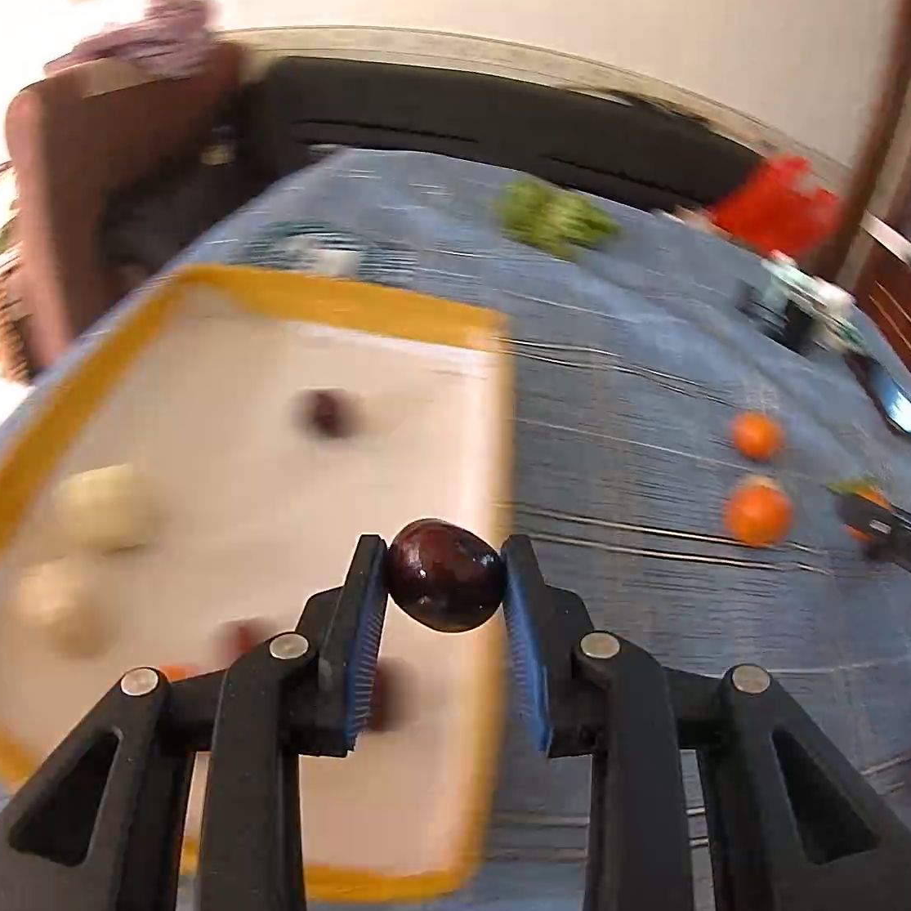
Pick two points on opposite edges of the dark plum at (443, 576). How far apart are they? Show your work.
Actual size ~ 2.4 cm
Edge pixels: (418, 622), (470, 531)
Apparent size = sqrt((470 - 418)**2 + (622 - 531)**2) = 105 px
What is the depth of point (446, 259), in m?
0.445
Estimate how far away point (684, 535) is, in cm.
25.9
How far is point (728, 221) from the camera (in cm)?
110.7
